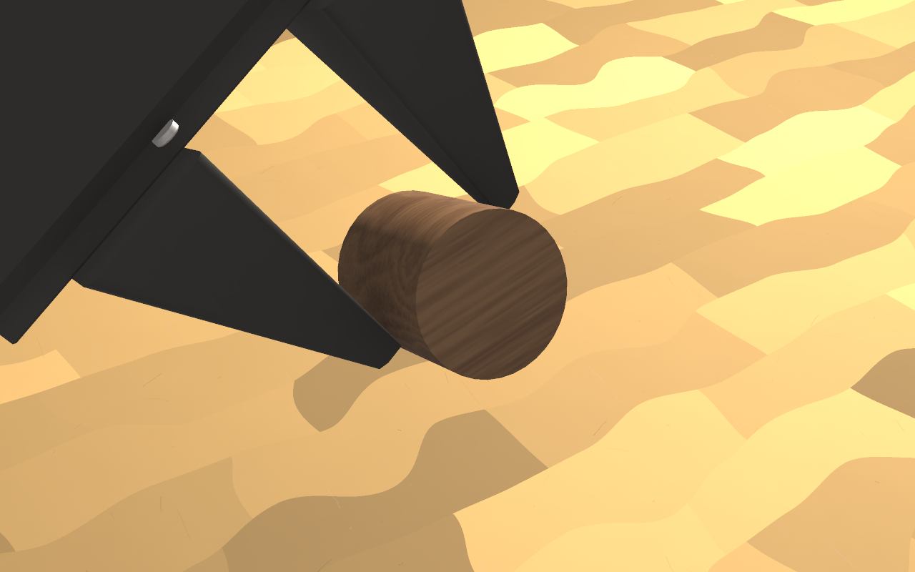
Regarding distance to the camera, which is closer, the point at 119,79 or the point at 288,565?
the point at 119,79

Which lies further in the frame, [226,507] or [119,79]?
[226,507]

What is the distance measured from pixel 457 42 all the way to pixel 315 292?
5.2cm

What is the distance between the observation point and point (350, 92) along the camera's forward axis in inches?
45.56

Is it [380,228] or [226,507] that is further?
[226,507]

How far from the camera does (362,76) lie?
23.6cm

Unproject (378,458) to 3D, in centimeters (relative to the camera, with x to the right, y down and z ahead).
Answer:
(-4.6, 9.9, 75.0)

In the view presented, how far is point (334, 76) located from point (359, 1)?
0.980 m

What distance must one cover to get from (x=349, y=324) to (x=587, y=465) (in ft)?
1.733

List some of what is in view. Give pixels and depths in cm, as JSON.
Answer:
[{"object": "cylinder", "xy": [457, 280], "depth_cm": 23.3}]

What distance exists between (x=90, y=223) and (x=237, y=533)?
19.91 inches

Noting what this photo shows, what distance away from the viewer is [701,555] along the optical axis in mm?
692

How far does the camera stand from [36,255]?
20.5 cm

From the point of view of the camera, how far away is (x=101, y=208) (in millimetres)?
215

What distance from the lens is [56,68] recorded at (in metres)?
0.201

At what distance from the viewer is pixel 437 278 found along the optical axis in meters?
0.231

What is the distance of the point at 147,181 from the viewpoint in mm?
218

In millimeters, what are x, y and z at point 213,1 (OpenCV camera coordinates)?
(-39, -46, 210)
